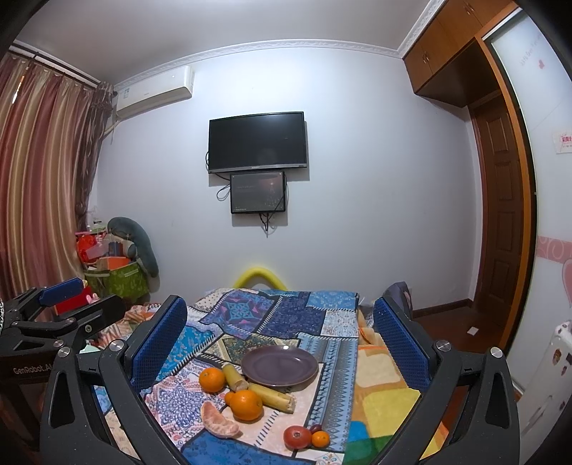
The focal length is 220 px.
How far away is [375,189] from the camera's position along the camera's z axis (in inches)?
60.33

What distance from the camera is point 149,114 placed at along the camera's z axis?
5.122 ft

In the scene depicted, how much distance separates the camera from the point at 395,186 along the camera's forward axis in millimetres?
1520

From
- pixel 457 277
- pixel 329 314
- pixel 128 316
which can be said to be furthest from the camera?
pixel 457 277

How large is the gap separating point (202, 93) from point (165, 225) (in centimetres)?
117.3

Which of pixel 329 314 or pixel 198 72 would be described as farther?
pixel 198 72

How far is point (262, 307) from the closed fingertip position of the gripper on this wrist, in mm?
737

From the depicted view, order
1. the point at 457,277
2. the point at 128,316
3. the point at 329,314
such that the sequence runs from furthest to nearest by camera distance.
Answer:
the point at 457,277 > the point at 128,316 > the point at 329,314

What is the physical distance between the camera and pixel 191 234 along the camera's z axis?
1646 mm

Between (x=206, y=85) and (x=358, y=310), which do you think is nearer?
(x=358, y=310)

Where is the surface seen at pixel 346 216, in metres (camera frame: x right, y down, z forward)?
(0.490, -0.153, 1.569)

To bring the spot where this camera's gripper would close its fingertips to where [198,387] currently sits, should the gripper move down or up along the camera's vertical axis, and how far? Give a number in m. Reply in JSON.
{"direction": "down", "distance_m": 0.313}

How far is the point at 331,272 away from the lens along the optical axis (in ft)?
5.321

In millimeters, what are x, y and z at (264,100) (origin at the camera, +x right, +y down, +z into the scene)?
(-116, -1078, 1504)

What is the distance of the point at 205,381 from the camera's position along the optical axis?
38.9 centimetres

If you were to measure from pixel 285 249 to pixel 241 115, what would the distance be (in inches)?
41.78

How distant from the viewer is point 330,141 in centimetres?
151.5

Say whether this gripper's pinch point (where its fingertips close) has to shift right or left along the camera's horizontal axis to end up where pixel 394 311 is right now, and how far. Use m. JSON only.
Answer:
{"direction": "right", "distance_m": 0.058}

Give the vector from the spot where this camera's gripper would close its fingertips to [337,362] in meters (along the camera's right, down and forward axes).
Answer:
(0.151, 0.290, 0.367)

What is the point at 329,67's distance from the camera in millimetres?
1434

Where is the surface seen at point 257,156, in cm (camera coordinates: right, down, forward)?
(-15.7, -57.0, 148.8)

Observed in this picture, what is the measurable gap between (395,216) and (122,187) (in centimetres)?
237.6

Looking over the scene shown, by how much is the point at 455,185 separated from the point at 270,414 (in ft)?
7.002

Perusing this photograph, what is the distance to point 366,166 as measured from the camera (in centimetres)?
151.8

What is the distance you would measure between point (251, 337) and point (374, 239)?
4.145ft

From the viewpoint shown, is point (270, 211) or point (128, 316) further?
point (270, 211)

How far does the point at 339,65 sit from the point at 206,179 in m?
1.494
